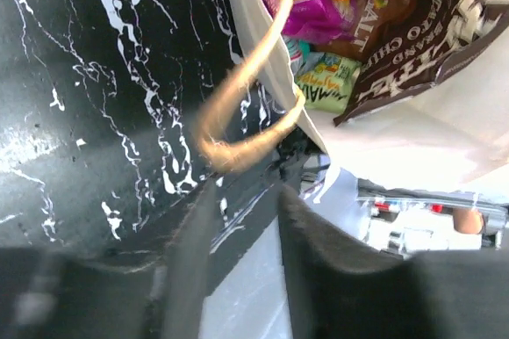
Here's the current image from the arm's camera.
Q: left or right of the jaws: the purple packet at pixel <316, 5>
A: right
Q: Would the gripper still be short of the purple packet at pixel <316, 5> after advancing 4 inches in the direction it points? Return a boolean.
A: True
